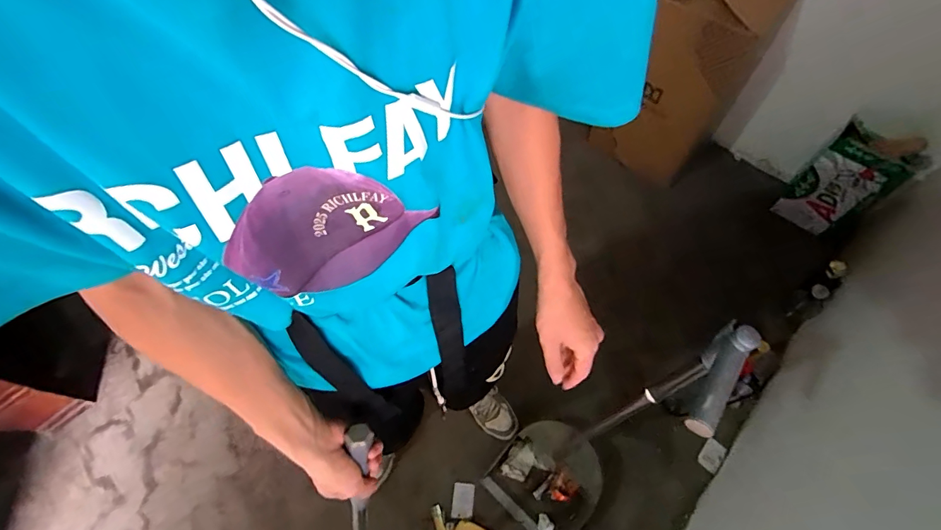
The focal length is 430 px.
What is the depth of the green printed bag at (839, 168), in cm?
140.8
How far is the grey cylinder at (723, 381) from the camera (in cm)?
49.3
